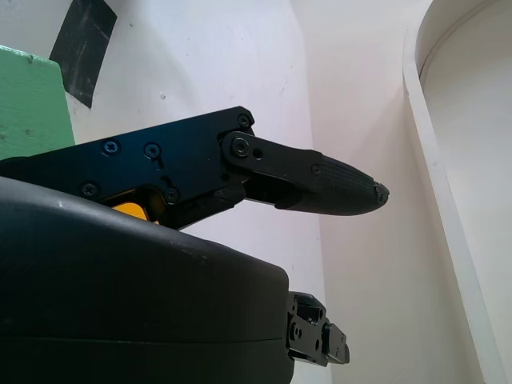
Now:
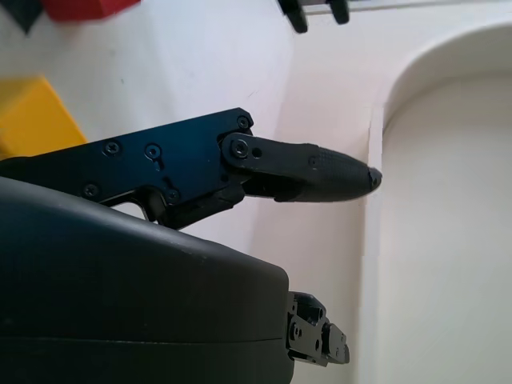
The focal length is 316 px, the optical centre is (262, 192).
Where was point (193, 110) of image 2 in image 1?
hidden
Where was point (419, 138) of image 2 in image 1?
[460, 81]
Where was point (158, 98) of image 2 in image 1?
hidden
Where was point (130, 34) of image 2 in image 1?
[170, 70]
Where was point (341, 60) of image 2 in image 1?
[349, 28]
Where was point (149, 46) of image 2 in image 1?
[188, 77]
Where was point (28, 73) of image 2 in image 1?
hidden
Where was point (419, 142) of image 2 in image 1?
[462, 86]
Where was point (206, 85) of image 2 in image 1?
[244, 97]
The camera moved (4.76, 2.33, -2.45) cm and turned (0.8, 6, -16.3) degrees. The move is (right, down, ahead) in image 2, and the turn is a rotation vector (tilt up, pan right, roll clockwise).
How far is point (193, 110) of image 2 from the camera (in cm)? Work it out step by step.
Same point in image 1: hidden, so can't triangulate
Estimated depth ≈ 42.2 cm
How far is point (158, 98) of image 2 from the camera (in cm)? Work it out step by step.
Same point in image 1: hidden, so can't triangulate
Estimated depth ≈ 34.4 cm
